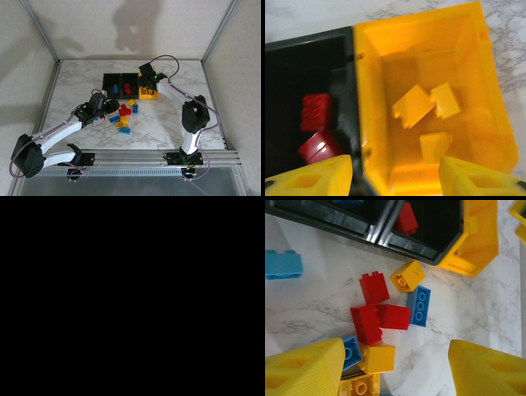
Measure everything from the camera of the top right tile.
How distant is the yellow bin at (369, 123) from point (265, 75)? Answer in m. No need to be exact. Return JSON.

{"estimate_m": 0.14}

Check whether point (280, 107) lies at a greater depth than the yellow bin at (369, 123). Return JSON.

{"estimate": true}

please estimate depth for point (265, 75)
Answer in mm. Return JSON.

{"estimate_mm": 188}

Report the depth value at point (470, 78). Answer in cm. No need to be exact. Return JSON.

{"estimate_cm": 18}

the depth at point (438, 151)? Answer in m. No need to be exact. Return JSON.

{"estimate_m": 0.18}

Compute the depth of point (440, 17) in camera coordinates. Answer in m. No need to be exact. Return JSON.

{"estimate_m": 0.16}

